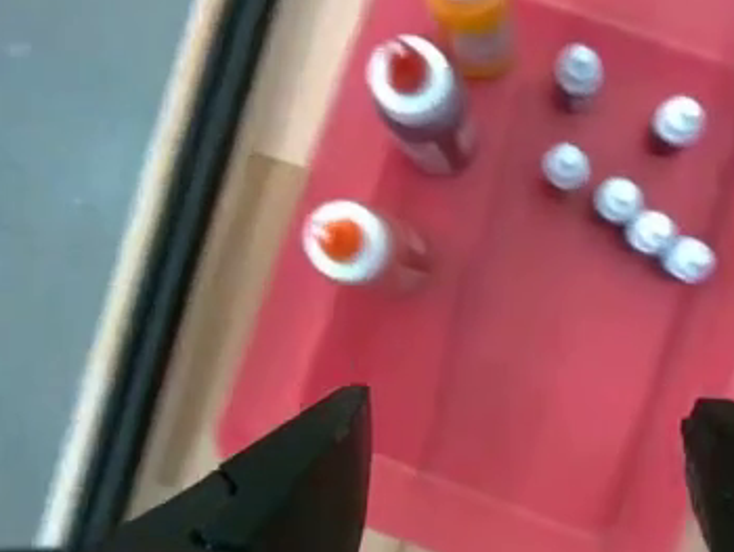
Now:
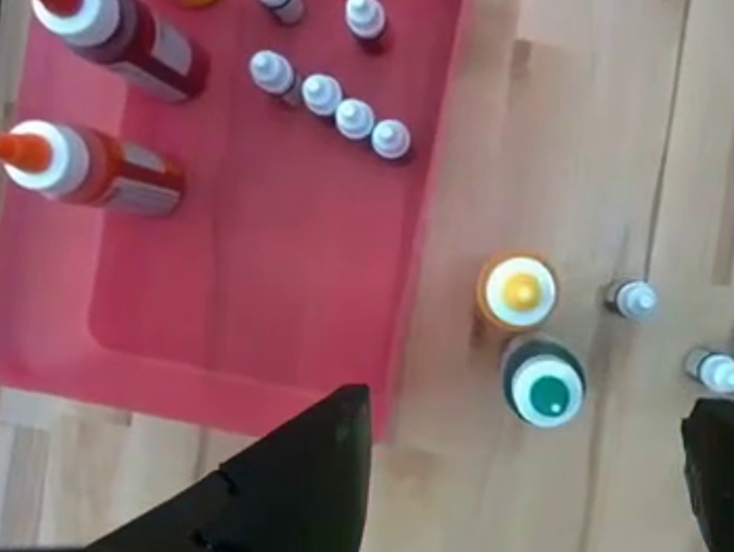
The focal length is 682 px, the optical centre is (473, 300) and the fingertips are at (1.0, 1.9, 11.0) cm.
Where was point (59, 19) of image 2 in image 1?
[398, 97]
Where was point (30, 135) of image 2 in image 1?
[346, 221]
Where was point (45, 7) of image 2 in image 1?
[386, 83]
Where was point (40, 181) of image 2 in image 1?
[346, 271]
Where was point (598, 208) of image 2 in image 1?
out of view
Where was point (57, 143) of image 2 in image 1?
[373, 234]
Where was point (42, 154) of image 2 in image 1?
[355, 243]
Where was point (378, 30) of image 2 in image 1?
[693, 138]
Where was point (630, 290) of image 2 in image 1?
out of view
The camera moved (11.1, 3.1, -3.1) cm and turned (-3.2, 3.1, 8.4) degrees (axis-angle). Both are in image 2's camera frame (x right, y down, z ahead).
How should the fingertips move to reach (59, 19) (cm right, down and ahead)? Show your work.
Same point in image 1: (398, 97)
Lens distortion: small
Corrected for the turn = (398, 97) rotated by (3.2, -3.1, -8.4) degrees = (326, 69)
Parallax in x = 326 - 59 = 267 px
Pixels from centre = 326 - 473 = -147 px
Depth = (focal length * move right - pixels from centre * move ahead) / parallax = (682 * 11.1 - (-147) * (-3.1)) / 267 = (7570.2 - 455.7) / 267 = 7114.5 / 267 = 26.6 cm
Right of the camera ≈ -16.4 cm
Down from the camera ≈ -11.1 cm
From the fingertips = (right, down, depth) - fingertips = (-16.4, -11.1, 26.6) - (1.0, 1.9, 11.0) = (-17.4, -13.0, 15.6) cm
Would the fingertips close on that exact spot? no
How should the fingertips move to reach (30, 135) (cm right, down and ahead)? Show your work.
Same point in image 1: (346, 221)
Lens distortion: small
Corrected for the turn = (346, 221) rotated by (3.2, -3.1, -8.4) degrees = (293, 204)
Parallax in x = 293 - 30 = 263 px
Pixels from centre = 293 - 473 = -180 px
Depth = (focal length * move right - pixels from centre * move ahead) / parallax = (682 * 11.1 - (-180) * (-3.1)) / 263 = (7570.2 - 558) / 263 = 7012.2 / 263 = 26.7 cm
Right of the camera ≈ -17.6 cm
Down from the camera ≈ -6.5 cm
From the fingertips = (right, down, depth) - fingertips = (-17.6, -6.5, 26.7) - (1.0, 1.9, 11.0) = (-18.6, -8.4, 15.7) cm
Would the fingertips close on that exact spot? no
